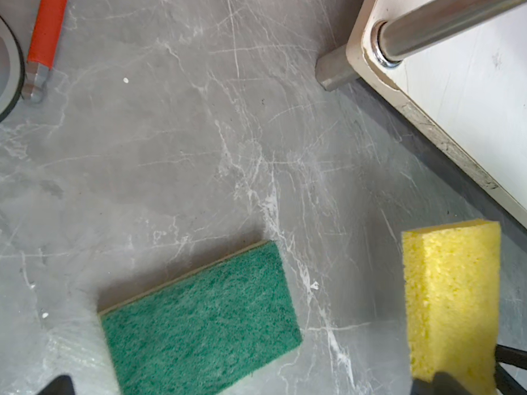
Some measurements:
[INFO] object width the green sponge: 2.7 inches
[INFO] the green sponge real-world length: 4.3 inches
[INFO] the green sponge z distance from camera: 8.7 inches
